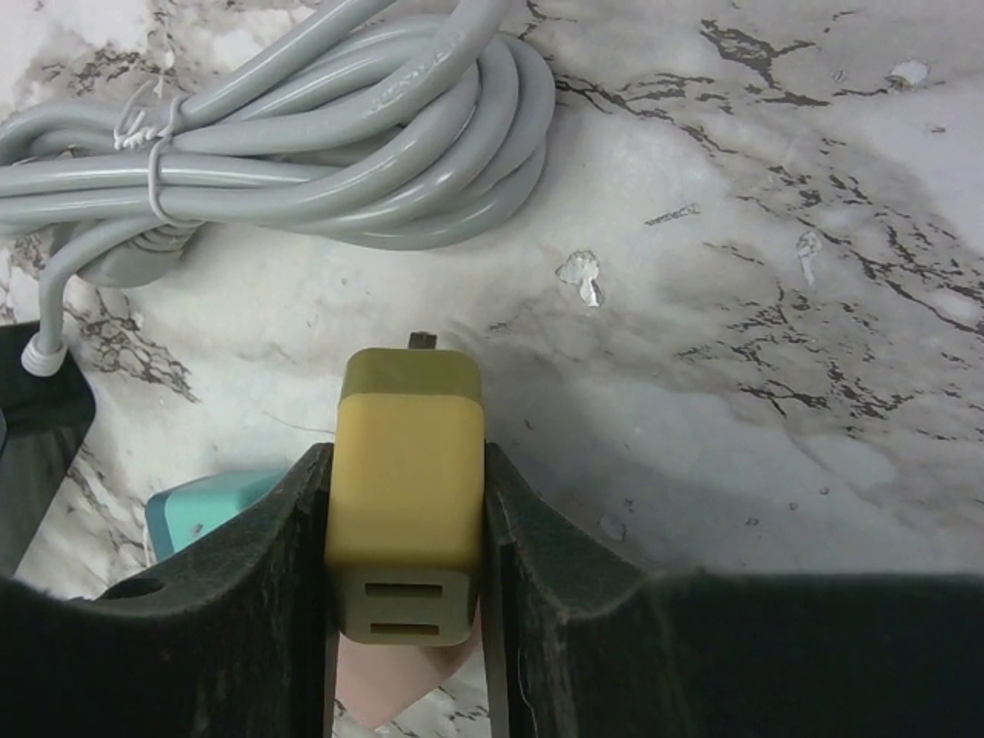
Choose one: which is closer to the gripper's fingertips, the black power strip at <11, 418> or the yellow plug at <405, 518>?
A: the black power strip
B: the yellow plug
B
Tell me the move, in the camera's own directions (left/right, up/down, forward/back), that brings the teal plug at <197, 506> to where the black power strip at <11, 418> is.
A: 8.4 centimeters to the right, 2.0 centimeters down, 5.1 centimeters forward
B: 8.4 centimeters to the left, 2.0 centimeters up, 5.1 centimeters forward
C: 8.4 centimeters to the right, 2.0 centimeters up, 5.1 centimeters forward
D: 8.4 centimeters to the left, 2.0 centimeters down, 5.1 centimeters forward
B
